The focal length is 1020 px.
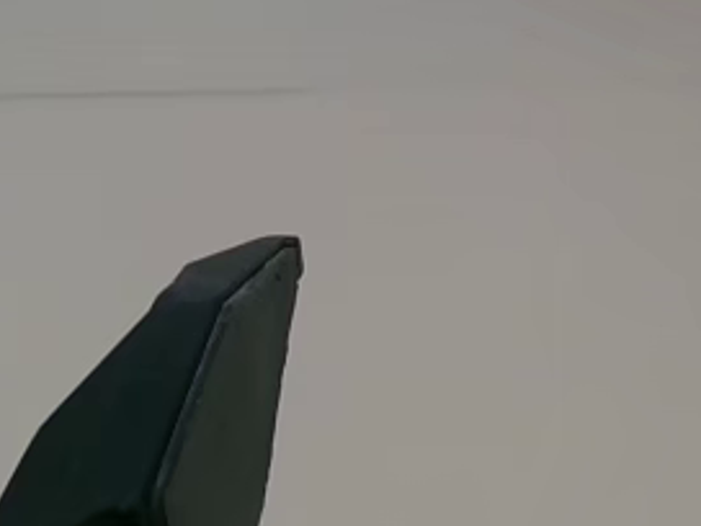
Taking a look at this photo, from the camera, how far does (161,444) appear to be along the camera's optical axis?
0.083m

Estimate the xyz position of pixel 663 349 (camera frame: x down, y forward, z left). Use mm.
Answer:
(26, 299, -94)

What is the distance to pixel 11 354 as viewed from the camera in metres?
0.290

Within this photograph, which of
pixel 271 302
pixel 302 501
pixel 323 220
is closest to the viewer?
pixel 271 302

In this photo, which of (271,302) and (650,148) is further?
(650,148)

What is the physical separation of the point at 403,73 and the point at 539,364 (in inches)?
7.87

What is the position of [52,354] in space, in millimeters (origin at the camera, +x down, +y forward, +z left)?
(24, 289, 78)

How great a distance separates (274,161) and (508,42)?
0.528ft

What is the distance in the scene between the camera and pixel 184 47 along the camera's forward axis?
46.3cm

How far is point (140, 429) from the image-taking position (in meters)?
0.084

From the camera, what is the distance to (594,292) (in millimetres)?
323

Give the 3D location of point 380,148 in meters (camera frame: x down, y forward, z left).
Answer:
(-0.044, 0.397, -0.012)

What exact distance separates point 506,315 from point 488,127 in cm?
12.7

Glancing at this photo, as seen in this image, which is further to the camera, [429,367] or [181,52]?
[181,52]

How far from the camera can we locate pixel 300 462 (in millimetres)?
259

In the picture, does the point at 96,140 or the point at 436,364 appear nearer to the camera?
the point at 436,364

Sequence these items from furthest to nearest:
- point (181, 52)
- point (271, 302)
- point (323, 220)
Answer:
point (181, 52)
point (323, 220)
point (271, 302)

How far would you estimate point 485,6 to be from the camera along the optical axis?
52.3 cm

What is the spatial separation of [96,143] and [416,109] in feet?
0.412

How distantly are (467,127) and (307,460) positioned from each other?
0.642 ft

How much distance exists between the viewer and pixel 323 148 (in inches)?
15.56

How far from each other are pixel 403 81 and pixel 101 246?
0.549 ft

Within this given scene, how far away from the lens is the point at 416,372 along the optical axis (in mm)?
289
